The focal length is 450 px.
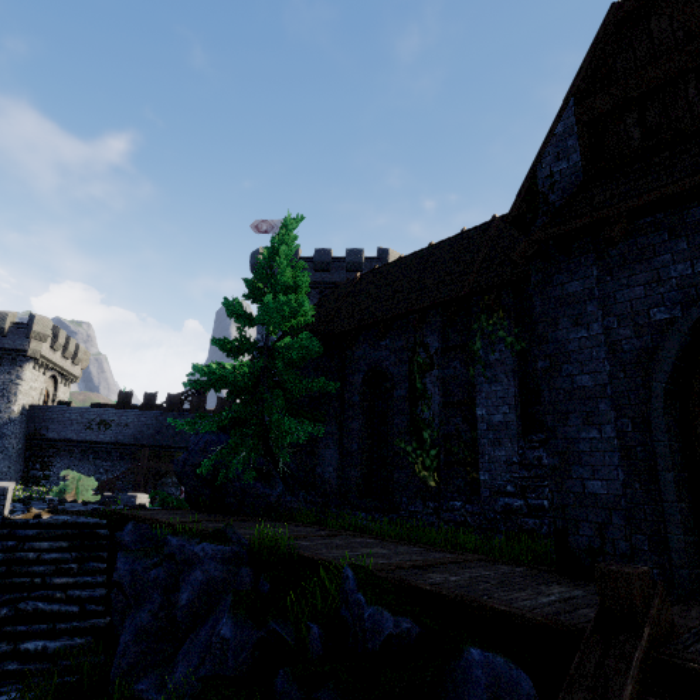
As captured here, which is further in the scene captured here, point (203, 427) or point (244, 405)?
point (244, 405)

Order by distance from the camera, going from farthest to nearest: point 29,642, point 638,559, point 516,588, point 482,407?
point 482,407, point 29,642, point 638,559, point 516,588

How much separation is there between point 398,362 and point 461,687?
1049 cm

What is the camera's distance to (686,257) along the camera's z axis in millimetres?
6460

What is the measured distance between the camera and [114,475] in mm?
30475

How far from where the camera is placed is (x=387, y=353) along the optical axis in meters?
14.2

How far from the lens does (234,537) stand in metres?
6.80

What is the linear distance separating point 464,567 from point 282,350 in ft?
28.4

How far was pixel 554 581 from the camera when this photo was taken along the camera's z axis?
20.3ft

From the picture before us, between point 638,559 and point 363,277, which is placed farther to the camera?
point 363,277

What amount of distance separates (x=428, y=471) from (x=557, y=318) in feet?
19.0

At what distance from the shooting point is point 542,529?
9.59 metres

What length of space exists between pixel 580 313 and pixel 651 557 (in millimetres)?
3367

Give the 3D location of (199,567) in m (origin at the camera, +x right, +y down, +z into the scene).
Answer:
(-2.05, 2.93, 5.97)

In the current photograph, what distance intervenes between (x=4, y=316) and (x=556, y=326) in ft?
128

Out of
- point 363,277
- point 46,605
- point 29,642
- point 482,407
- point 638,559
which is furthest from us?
point 363,277

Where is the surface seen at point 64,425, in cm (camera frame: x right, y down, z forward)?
(-2234, 592, 3355)

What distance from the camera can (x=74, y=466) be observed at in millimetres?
33257

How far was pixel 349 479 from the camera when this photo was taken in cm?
1415

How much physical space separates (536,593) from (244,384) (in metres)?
10.0

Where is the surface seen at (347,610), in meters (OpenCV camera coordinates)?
(-0.05, 2.72, 4.79)

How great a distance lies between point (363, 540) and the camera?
8949mm

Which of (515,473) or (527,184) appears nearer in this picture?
(527,184)
